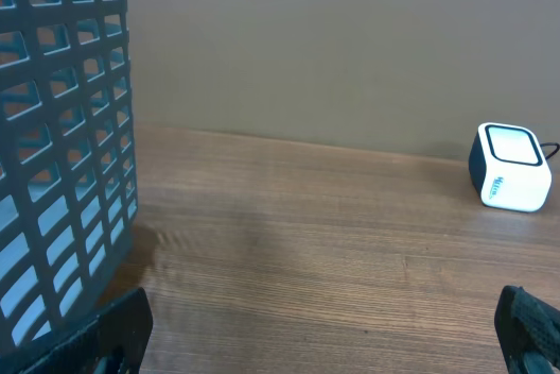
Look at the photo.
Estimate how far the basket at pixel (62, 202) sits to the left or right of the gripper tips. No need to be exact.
Close to 17 cm to the left.
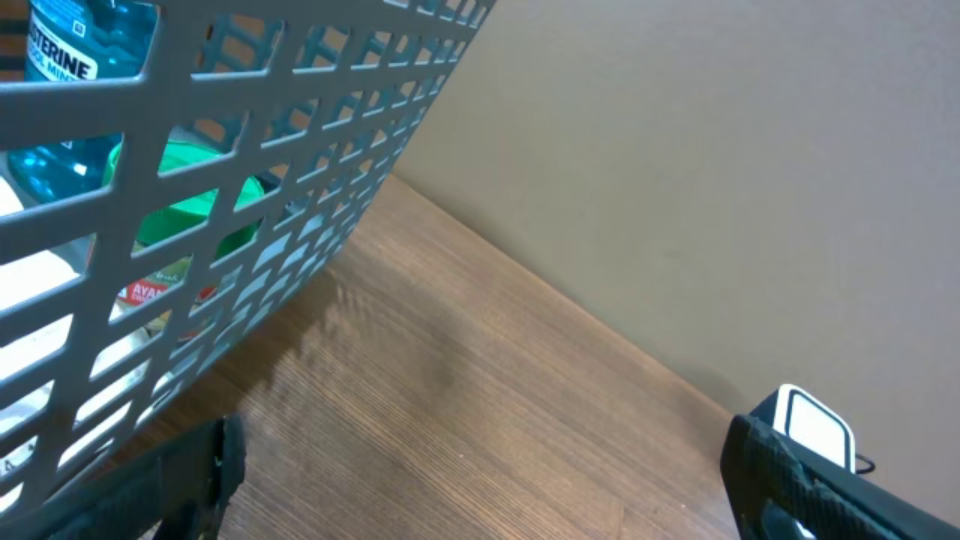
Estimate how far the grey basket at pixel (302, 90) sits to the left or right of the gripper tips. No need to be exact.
Close to 5 cm to the left.
